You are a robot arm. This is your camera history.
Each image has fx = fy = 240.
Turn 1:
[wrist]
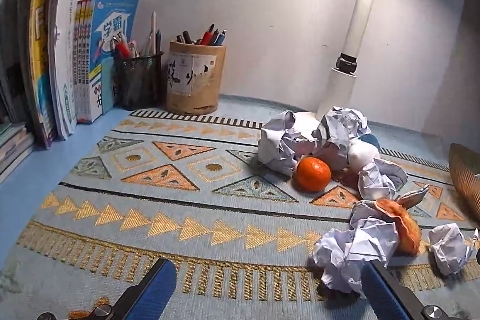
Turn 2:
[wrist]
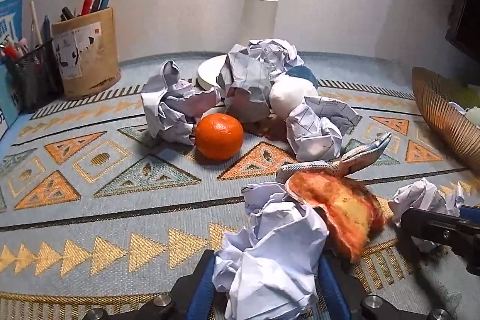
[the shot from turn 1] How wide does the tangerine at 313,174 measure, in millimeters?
40 millimeters

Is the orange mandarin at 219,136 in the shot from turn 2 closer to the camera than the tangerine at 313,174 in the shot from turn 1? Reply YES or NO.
YES

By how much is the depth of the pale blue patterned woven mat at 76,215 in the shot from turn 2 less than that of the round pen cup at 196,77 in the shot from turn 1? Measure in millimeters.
192 millimeters

